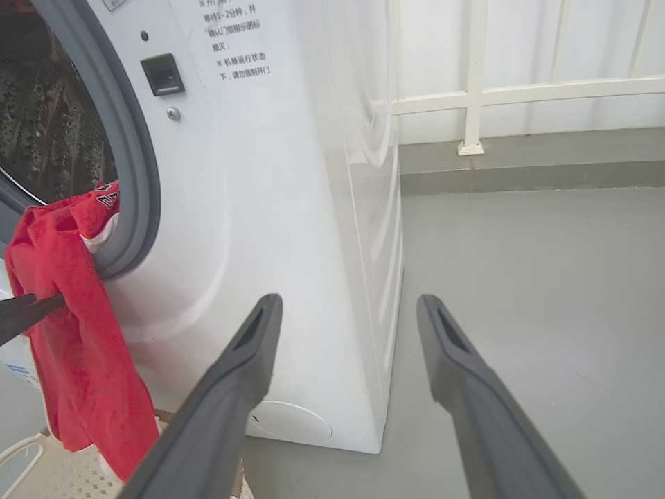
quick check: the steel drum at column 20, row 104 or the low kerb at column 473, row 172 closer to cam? steel drum
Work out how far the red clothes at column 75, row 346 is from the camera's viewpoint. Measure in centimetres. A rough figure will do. 32
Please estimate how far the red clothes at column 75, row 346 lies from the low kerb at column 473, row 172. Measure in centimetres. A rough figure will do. 97
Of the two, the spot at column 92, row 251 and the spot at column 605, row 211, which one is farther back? spot at column 605, row 211
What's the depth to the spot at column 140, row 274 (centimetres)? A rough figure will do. 33
